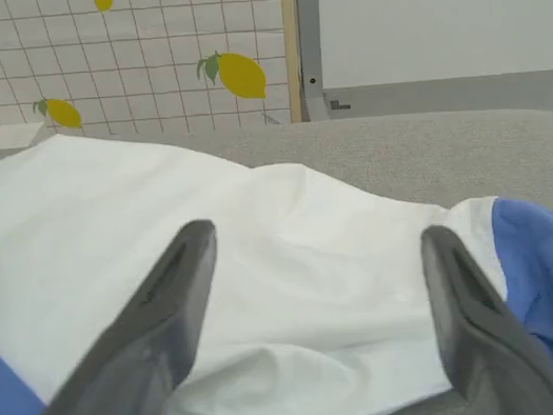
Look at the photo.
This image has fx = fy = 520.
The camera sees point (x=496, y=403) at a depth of 2.8 inches.
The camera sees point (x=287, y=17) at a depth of 33.6 inches.
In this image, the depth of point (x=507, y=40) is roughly 41.6 inches.
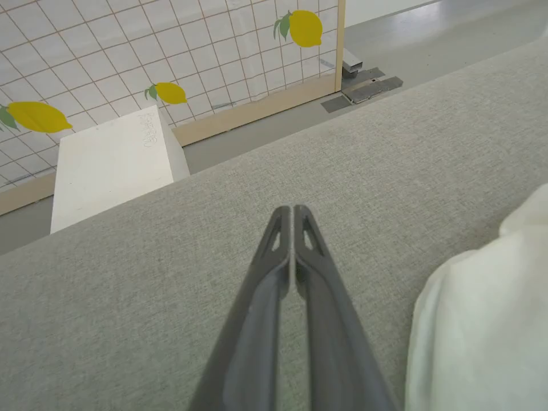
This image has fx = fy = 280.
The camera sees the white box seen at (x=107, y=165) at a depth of 21.1 inches.
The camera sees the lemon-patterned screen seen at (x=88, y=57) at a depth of 19.7 inches.
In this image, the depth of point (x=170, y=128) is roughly 26.5 inches.
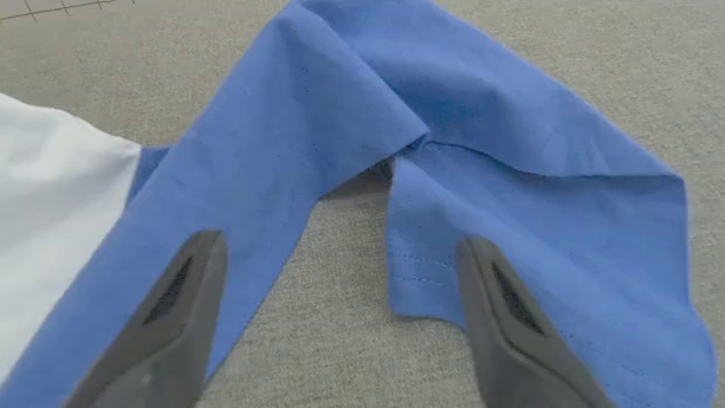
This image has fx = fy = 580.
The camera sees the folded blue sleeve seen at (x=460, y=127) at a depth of 8.2 inches.
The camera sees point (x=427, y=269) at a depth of 7.0 inches.
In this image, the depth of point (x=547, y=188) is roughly 8.2 inches.
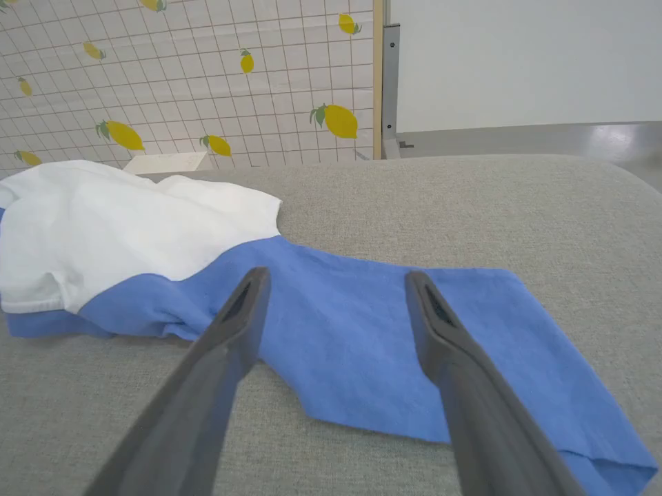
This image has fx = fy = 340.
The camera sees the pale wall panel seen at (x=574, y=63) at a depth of 34.5 inches.
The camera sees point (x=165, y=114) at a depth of 33.7 inches.
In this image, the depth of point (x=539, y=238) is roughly 11.3 inches.
